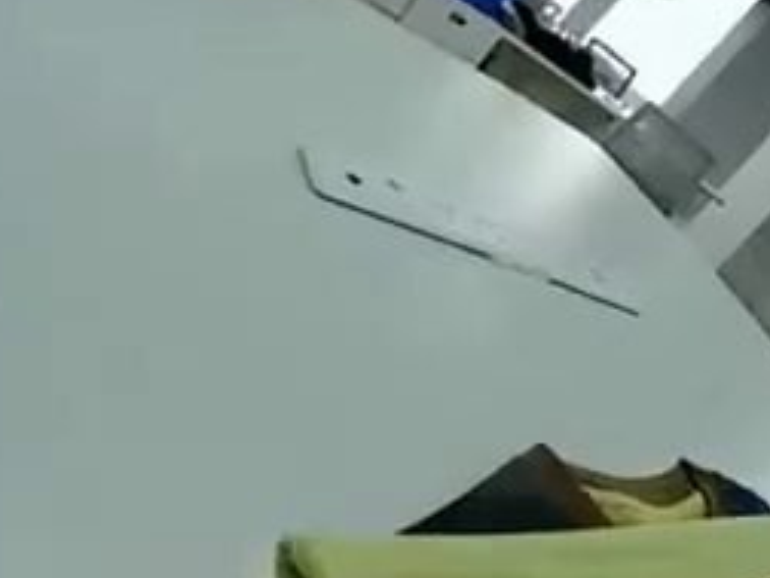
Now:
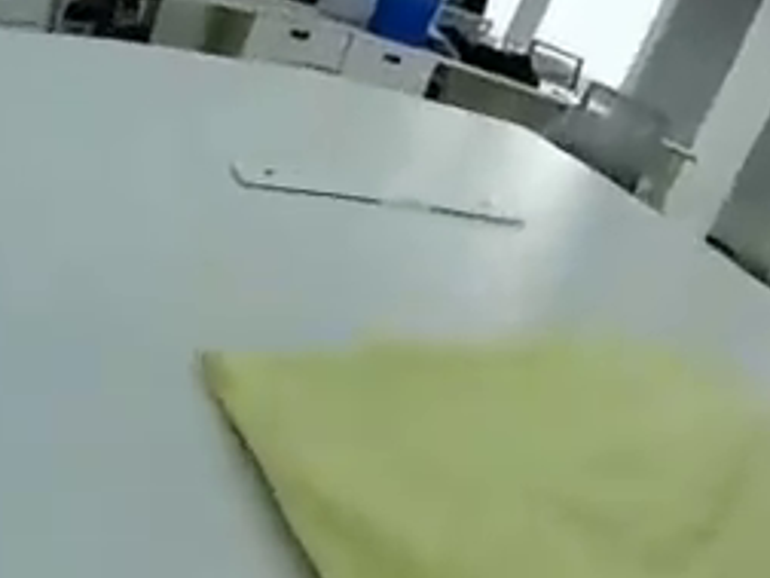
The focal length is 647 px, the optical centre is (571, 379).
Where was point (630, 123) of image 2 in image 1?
[669, 149]
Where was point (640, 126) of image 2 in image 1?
[682, 158]
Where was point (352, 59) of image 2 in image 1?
[418, 9]
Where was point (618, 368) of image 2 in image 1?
out of view
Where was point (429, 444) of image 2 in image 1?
out of view
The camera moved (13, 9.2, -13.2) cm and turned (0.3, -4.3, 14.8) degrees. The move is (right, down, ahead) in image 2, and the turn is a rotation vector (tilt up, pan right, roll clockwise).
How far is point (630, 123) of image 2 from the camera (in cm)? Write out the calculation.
Match in image 1: (669, 149)
Lens distortion: too large to triangulate
Estimated depth ≈ 295.5 cm
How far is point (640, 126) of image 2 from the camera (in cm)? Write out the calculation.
Match in image 1: (682, 158)
Lens distortion: too large to triangulate
Estimated depth ≈ 294.6 cm
